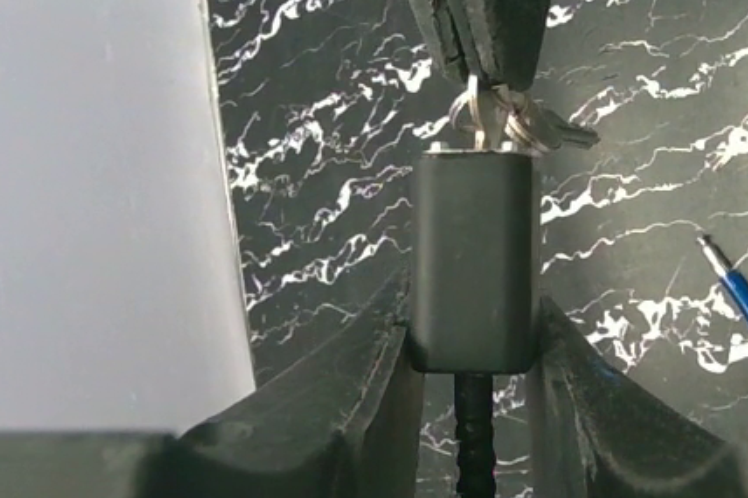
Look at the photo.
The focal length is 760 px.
Query: From this photo, how wide is the black lock?
Result: roughly 17mm
Query: Measure longest side of the black lock.
Result: roughly 30mm
Query: Tell me the distance from the camera to the black lock.
Result: roughly 102mm
